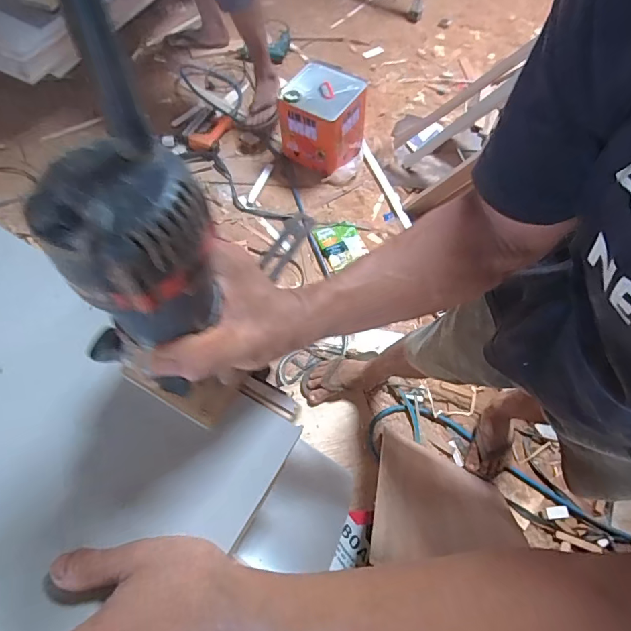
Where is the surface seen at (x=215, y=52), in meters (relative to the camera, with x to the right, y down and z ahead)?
(-0.439, -1.157, 1.933)

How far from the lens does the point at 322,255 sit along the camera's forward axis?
1447 mm

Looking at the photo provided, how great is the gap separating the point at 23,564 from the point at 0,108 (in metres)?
2.010

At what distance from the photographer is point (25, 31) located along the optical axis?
4.871 feet

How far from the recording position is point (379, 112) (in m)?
1.803

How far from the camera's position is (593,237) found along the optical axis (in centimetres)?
30.2

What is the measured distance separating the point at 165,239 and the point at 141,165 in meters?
0.037

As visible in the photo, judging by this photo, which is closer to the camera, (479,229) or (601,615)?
(601,615)

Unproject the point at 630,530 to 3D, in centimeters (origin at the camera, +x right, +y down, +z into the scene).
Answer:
(77.1, 52.4, 108.5)

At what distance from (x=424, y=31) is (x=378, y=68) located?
354 mm

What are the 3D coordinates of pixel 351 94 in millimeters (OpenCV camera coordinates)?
(120, -747, 1478)

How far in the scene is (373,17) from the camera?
2126 mm

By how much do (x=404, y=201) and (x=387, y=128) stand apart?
402 millimetres

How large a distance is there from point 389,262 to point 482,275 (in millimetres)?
86

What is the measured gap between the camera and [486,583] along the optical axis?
22.0 cm

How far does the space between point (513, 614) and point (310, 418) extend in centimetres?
98.1

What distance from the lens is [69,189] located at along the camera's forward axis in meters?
0.189

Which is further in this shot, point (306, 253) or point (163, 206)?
point (306, 253)

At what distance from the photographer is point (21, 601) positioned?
300 millimetres

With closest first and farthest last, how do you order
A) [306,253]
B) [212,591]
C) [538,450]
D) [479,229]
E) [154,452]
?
1. [212,591]
2. [154,452]
3. [479,229]
4. [538,450]
5. [306,253]

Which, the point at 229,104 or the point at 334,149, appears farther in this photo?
the point at 229,104

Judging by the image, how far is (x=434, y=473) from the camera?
1024 millimetres

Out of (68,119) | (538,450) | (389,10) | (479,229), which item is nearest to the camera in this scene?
(479,229)
